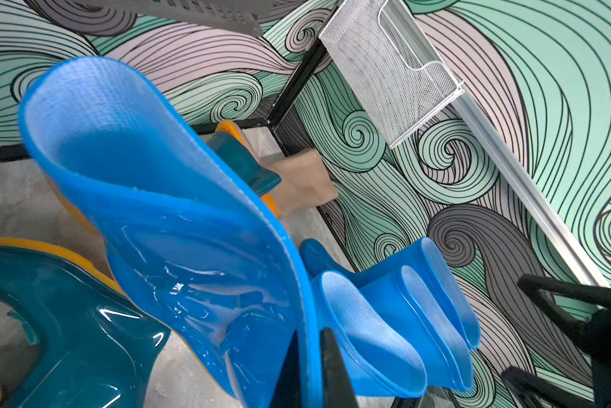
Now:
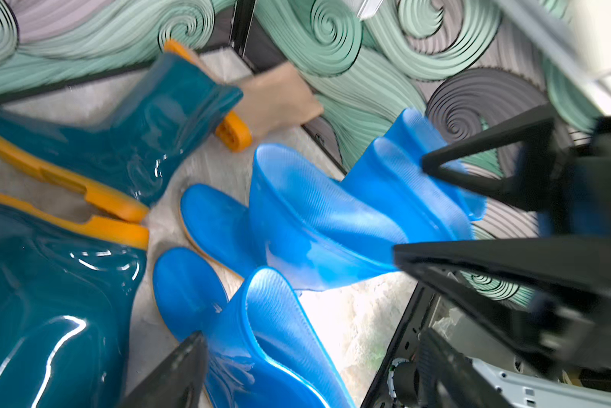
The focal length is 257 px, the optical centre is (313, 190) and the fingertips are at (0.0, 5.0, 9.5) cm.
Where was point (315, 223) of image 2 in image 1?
[348, 334]
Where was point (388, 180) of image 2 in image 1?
[407, 302]
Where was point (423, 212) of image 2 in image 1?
[432, 335]
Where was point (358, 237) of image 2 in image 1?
[379, 352]
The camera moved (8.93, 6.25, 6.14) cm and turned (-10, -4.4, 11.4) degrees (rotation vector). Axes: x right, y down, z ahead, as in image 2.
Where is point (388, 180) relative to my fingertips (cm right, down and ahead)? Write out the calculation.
Same point in image 1: (407, 302)
Lens distortion: small, but non-square pixels can throw off triangulation
Depth by eye ≈ 29.2 cm
Right of the camera = (x - centre x) * depth / focal length = (388 - 313) * 29.2 / 257 = 8.5 cm
Down from the camera = (y - centre y) * depth / focal length = (180 - 190) * 29.2 / 257 = -1.1 cm
Offset = (right, down, depth) - fingertips = (8.5, -1.1, 29.2) - (0.0, 5.0, 9.5) = (8.5, -6.1, 19.7) cm
If I closed now, would that point be between the fingertips? no
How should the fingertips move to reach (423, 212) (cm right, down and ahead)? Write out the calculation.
Same point in image 1: (432, 335)
Lens distortion: small, but non-square pixels can throw off triangulation
Depth by eye ≈ 29.2 cm
Right of the camera ≈ 12.5 cm
Down from the camera ≈ 2.3 cm
Offset = (right, down, depth) - fingertips = (12.5, 2.3, 29.2) - (0.0, 5.0, 9.5) = (12.5, -2.7, 19.7) cm
If I closed now, would that point be between the fingertips? no
